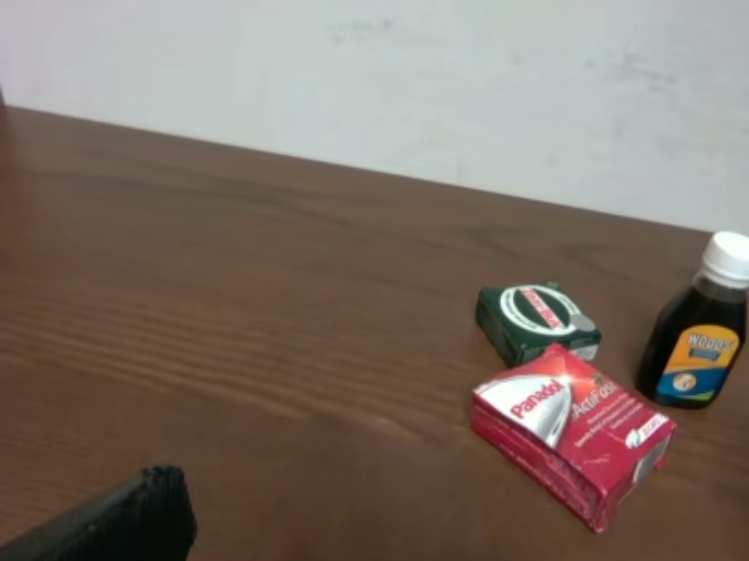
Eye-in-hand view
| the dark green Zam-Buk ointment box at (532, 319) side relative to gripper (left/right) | Right. |
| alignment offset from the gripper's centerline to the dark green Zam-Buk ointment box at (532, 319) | 4.6 centimetres to the right, then 12.1 centimetres down. |
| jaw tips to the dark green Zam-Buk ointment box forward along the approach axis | 26.7 centimetres. |
